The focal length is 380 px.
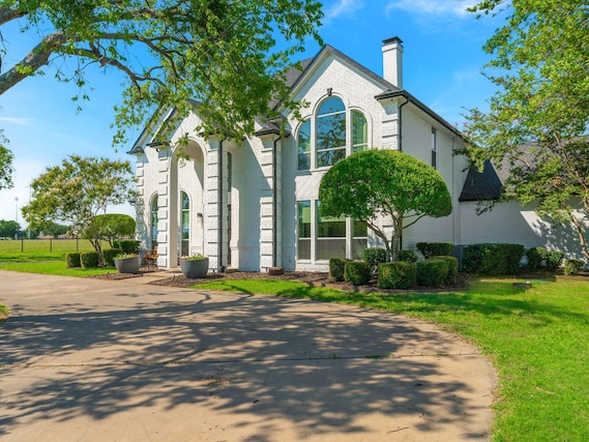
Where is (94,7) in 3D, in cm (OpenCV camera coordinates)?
(-366, -391, 691)

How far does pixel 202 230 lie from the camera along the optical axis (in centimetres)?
1810

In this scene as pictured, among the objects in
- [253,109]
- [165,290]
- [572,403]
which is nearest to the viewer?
[572,403]

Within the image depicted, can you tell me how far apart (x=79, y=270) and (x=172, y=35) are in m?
13.5

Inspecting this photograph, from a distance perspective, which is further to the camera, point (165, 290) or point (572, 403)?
point (165, 290)

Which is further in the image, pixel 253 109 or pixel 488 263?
pixel 488 263

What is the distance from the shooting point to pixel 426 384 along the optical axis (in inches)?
171

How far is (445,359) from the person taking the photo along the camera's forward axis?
5.24 m

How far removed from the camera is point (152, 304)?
31.1 feet

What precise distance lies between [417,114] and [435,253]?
5.48 meters

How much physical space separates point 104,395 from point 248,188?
12.9 meters

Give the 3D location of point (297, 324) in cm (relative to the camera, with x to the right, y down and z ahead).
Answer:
(5, 196, 727)

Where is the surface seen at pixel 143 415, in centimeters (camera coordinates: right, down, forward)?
(-145, 187, 363)

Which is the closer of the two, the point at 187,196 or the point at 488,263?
the point at 488,263

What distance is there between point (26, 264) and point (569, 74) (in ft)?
87.4

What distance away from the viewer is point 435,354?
5.46 metres

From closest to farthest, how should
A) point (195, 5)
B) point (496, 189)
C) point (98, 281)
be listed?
point (195, 5), point (98, 281), point (496, 189)

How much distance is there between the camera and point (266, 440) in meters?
3.18

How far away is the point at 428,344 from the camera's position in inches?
236

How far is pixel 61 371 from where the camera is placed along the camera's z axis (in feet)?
16.1

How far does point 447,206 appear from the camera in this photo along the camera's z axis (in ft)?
37.8

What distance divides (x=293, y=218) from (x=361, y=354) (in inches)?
409

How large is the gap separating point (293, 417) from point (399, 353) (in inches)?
96.3
